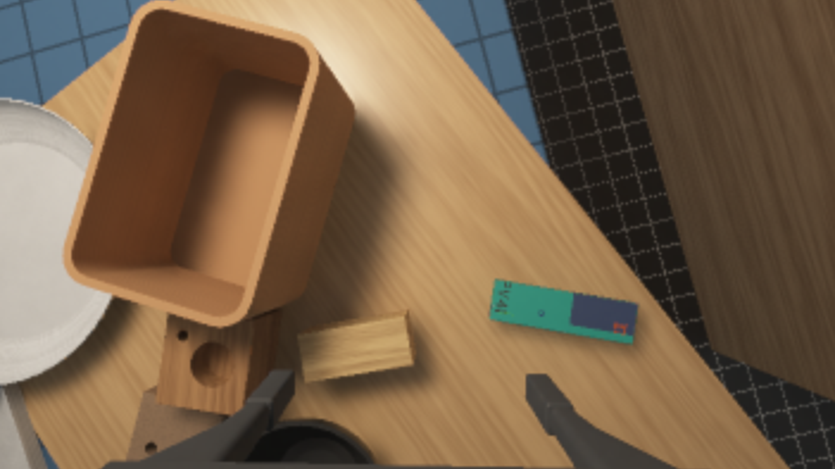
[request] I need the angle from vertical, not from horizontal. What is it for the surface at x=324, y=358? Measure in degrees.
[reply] 90°
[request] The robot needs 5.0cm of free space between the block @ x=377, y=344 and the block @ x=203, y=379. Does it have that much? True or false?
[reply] False
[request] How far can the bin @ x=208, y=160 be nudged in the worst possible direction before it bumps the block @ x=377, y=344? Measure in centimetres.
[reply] 2.3cm
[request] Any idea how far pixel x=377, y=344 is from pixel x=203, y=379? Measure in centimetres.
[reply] 11.5cm
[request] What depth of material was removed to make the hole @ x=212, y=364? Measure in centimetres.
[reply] 2.3cm
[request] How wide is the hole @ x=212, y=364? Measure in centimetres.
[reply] 2.9cm
